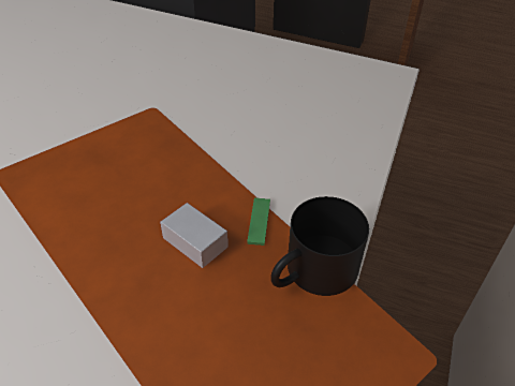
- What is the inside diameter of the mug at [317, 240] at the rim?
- 9 centimetres
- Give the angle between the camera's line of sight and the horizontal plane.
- 45°
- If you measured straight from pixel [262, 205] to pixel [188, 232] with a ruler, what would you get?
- 12 centimetres
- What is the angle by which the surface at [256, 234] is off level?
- 0°
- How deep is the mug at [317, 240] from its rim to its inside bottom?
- 7 centimetres
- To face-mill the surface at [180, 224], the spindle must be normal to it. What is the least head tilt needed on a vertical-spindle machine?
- 0°
